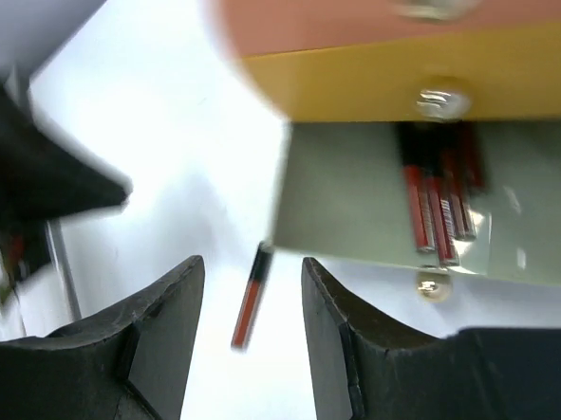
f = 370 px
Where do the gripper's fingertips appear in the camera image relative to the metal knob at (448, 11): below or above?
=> Below.
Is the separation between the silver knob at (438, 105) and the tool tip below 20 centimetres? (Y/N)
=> Y.
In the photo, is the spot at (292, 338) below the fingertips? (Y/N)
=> Y.
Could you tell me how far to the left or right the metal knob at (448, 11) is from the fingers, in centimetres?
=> Right: 7.2 centimetres.
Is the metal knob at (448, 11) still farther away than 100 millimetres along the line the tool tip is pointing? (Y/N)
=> N.
